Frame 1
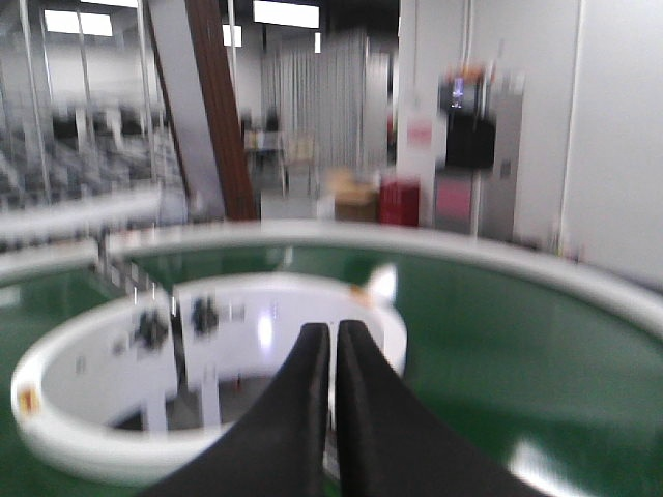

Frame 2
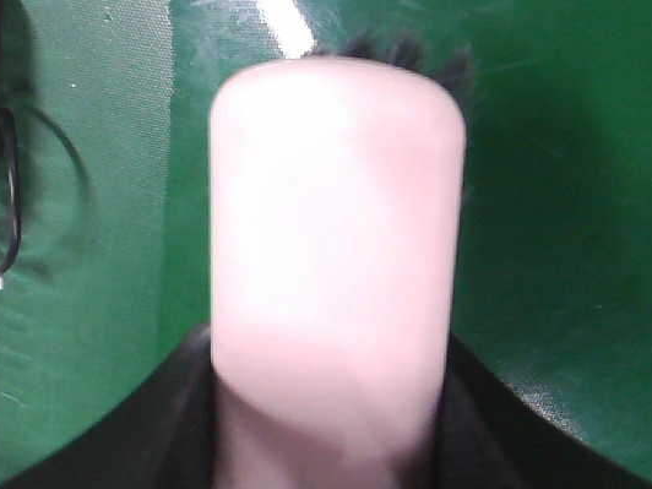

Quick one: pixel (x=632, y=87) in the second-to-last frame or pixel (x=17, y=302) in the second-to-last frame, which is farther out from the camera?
pixel (x=632, y=87) in the second-to-last frame

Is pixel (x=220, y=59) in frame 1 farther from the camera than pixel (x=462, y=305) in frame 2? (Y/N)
Y

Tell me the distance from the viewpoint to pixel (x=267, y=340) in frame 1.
about 1.19 m

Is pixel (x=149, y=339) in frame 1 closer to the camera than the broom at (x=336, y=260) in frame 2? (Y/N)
N

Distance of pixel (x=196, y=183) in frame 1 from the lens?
about 2.38 m

